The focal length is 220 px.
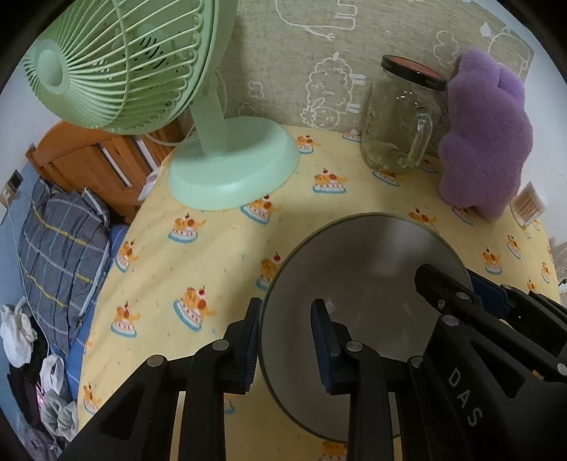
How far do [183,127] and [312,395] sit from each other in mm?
428

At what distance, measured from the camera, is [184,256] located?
19.7 centimetres

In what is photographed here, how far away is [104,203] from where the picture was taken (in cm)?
57.0

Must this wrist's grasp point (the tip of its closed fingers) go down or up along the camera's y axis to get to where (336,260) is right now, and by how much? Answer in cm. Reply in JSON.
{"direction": "up", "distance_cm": 2.7}

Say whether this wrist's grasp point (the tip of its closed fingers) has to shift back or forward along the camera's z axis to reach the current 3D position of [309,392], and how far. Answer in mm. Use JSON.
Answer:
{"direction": "back", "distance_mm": 31}

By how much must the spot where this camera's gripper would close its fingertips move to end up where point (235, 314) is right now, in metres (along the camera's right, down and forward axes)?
(-0.042, 0.020, 0.041)

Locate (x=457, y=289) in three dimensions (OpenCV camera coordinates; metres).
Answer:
(0.084, 0.021, 0.082)

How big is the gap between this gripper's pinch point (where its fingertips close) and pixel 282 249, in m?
0.075

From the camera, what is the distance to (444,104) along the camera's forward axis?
177 millimetres

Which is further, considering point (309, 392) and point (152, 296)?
point (152, 296)

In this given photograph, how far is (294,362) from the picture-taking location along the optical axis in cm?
10.6

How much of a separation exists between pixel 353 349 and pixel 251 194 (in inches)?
7.41

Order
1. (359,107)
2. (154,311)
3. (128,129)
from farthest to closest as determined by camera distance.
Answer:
(359,107)
(154,311)
(128,129)

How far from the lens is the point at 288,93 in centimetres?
25.3

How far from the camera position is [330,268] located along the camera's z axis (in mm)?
124

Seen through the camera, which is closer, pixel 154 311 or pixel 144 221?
pixel 154 311

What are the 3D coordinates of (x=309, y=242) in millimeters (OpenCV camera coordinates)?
(12, -3, 113)

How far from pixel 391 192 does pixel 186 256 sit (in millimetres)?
231

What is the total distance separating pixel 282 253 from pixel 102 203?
0.764 meters

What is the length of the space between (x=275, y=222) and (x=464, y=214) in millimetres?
242

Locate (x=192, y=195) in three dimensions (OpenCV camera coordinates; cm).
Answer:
(-10.5, -5.8, 22.3)

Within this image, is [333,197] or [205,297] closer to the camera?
[205,297]

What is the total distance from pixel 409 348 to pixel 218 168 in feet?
0.815

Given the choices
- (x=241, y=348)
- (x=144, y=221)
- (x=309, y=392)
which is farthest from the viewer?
(x=144, y=221)

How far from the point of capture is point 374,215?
0.367 ft

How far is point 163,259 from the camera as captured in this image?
196 mm

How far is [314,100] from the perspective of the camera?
256mm
